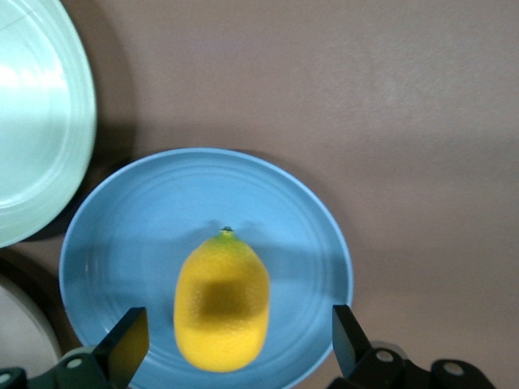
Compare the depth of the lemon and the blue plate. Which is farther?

the blue plate

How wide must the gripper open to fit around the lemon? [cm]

roughly 5.6cm

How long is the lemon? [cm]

roughly 8.6cm

